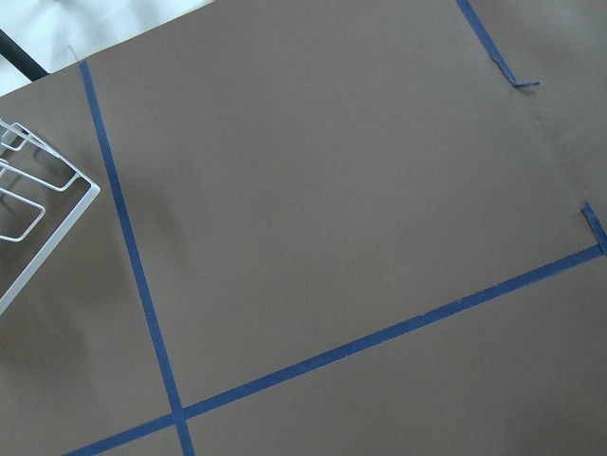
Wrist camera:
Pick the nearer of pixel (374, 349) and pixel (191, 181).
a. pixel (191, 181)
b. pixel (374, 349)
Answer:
b
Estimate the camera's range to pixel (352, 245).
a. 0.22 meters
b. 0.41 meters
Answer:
b
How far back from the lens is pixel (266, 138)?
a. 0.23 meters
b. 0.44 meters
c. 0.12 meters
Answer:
b
